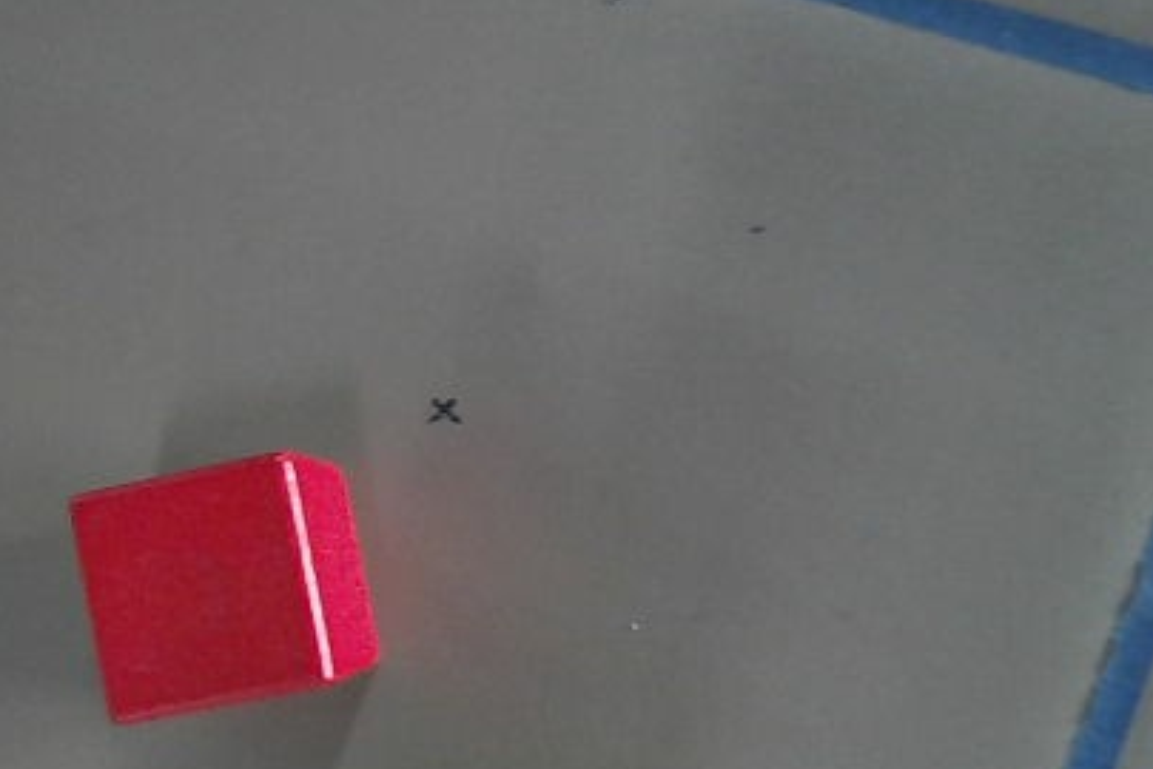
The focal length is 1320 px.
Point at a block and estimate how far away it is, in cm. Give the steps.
Pixel: (226, 593)
Endpoints: (88, 611), (359, 557)
Size in the image = sqrt((359 - 88)**2 + (611 - 557)**2) = 276 px
Physical size ~ 6.2 cm
Depth = focal length * physical size / size in the image = 1320 * 6.2 / 276 = 29.7 cm
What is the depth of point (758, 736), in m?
0.303
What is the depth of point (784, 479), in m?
0.303
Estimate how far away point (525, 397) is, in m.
0.312
